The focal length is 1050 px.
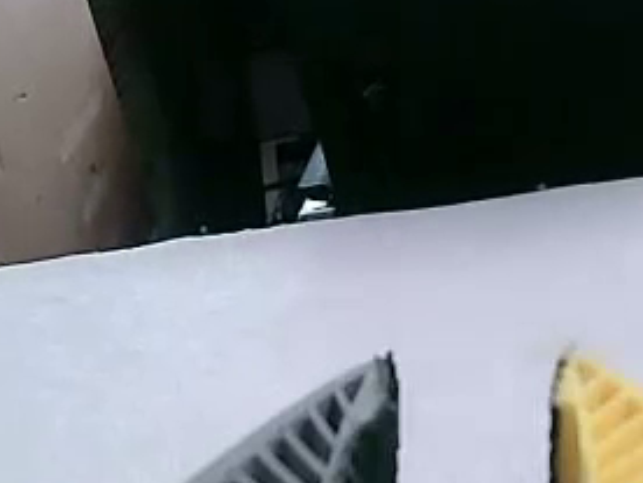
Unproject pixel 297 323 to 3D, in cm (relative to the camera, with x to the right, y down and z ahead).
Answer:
(-0.9, 3.2, 42.7)

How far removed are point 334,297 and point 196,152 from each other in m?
1.359

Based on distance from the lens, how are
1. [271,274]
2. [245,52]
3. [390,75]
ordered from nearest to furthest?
[271,274] → [390,75] → [245,52]

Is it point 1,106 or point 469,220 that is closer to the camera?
point 469,220

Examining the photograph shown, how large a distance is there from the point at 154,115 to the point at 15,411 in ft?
4.034

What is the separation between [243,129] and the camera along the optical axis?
6.672 feet

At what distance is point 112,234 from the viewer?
55.18 inches

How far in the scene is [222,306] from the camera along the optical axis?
450mm

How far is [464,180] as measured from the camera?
0.679 m

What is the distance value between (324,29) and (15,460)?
0.326 m

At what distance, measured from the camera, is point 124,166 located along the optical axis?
4.827 feet

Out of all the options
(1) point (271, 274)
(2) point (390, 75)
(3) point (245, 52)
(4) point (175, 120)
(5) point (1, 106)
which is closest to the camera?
(1) point (271, 274)

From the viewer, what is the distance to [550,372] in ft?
1.197

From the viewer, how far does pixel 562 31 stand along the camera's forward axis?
0.578m

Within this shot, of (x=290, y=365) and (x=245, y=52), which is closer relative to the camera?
(x=290, y=365)

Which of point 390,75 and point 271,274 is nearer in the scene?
point 271,274

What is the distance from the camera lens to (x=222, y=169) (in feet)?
6.194

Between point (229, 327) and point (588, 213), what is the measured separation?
0.161 m

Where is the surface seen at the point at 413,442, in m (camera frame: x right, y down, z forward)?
(0.030, 0.066, 0.349)

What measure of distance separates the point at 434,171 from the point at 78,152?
745 millimetres

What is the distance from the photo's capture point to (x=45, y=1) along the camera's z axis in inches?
51.04

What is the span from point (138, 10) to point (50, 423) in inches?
50.41

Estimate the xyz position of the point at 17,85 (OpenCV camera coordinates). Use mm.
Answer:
(-329, -172, 1205)
